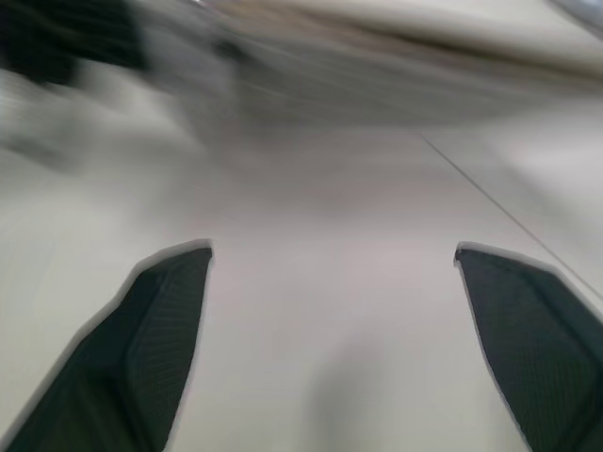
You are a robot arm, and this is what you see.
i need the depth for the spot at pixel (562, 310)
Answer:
around 0.064 metres
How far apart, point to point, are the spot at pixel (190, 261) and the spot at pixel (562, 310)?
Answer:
around 0.073 metres
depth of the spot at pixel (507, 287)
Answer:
around 0.079 metres
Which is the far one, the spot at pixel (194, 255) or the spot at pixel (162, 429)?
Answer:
the spot at pixel (194, 255)
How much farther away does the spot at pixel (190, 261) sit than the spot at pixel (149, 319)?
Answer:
around 0.021 metres
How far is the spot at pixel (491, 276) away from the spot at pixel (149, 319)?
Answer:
around 0.074 metres
